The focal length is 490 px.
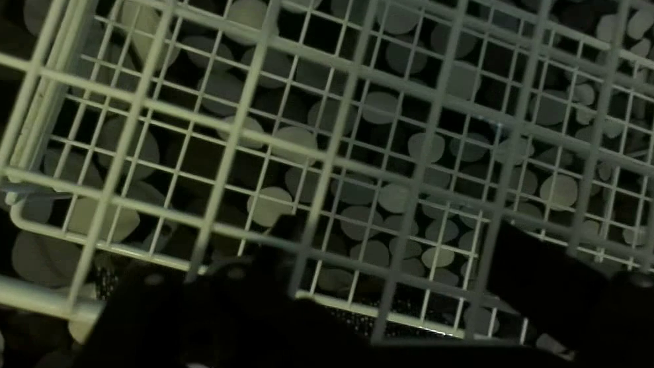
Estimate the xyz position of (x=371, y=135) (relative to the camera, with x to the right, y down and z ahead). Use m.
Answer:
(0.048, -0.053, 0.532)

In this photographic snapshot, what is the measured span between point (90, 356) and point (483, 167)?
0.52 metres

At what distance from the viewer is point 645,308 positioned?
0.368 ft

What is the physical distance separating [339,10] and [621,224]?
0.39m

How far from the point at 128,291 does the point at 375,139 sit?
44.4 centimetres

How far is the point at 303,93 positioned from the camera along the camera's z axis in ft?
1.67

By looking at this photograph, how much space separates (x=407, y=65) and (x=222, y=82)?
192 mm

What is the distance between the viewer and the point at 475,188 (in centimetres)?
56.0

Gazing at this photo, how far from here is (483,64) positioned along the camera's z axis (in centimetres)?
51.0

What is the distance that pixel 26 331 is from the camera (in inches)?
24.86

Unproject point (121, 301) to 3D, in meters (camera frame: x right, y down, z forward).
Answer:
(-0.045, 0.026, 0.103)

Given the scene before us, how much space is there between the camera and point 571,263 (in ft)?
0.43

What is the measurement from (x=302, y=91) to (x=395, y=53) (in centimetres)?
10.3

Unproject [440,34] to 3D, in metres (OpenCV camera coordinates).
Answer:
(0.114, -0.152, 0.500)

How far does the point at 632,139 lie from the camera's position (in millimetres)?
546

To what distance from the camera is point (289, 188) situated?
54.6 centimetres

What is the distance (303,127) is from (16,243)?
40.6 cm

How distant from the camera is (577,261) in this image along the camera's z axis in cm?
13.2
